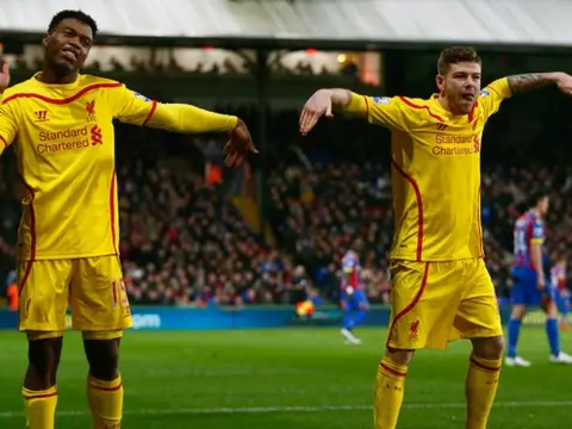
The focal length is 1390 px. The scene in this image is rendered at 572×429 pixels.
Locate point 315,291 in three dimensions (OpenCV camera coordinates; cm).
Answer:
(71, 186, 3360)

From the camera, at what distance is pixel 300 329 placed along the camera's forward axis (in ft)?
101

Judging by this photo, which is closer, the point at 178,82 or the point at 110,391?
the point at 110,391

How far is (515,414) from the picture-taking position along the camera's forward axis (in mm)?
11472

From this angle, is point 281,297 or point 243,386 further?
point 281,297

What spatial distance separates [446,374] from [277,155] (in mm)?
22952

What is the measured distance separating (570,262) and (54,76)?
30476 mm

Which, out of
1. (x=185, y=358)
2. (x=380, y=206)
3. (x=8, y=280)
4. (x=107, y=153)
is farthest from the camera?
(x=380, y=206)

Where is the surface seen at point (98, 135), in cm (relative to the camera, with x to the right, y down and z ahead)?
(-101, -43, 748)

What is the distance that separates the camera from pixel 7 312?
3012 centimetres

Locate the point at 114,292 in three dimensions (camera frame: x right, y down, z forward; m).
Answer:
(-0.93, 0.42, 7.52)

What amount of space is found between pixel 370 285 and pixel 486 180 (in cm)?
626

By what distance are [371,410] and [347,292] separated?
13755 mm

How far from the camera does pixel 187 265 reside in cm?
3470

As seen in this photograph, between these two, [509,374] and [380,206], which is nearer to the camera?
[509,374]

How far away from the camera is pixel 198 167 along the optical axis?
3801cm

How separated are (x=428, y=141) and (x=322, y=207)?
96.1 feet

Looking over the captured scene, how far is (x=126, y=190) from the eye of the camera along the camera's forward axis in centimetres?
3627

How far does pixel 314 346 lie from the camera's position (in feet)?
77.0

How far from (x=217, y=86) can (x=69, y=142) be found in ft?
95.2

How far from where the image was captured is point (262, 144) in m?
35.3

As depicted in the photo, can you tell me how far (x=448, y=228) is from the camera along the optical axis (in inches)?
331

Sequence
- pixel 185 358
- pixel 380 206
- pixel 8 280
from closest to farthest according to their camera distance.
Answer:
pixel 185 358
pixel 8 280
pixel 380 206
